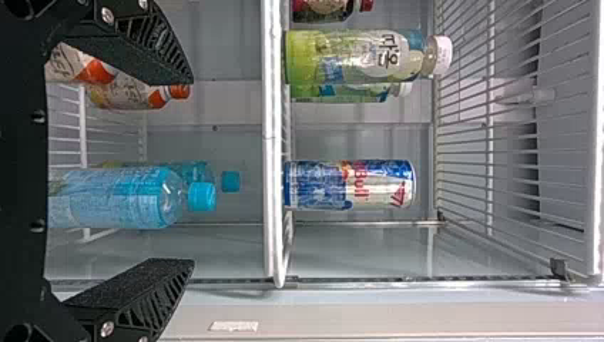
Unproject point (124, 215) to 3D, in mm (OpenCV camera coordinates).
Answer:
(-181, 46, 305)

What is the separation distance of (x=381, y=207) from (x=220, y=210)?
387 millimetres

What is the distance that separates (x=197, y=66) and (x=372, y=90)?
1.186 feet

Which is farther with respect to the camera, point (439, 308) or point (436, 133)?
point (436, 133)

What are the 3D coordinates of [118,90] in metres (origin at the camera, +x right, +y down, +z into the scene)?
(-0.262, -0.110, 0.428)

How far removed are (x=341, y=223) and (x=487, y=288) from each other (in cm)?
31.1

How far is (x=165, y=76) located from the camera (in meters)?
0.163

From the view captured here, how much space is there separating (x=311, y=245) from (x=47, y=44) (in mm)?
386

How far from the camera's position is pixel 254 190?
0.612 metres

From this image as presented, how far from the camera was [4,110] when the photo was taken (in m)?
0.074

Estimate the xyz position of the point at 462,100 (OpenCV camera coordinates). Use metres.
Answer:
(0.241, -0.108, 0.479)

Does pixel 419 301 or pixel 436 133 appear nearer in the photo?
pixel 419 301

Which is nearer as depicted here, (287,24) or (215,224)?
(287,24)

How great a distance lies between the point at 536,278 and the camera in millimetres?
297

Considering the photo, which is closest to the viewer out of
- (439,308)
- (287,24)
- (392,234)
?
(439,308)

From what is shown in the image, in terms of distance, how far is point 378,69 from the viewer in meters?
0.318

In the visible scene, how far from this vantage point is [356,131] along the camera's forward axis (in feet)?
2.007

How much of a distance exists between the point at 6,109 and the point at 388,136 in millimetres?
590

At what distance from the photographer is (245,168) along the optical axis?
61.2 cm

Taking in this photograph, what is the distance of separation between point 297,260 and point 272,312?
0.416 feet

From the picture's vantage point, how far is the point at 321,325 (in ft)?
0.753

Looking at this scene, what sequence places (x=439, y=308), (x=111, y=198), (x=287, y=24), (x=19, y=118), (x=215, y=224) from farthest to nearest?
(x=215, y=224)
(x=287, y=24)
(x=111, y=198)
(x=439, y=308)
(x=19, y=118)

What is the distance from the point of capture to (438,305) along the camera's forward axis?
0.257 m
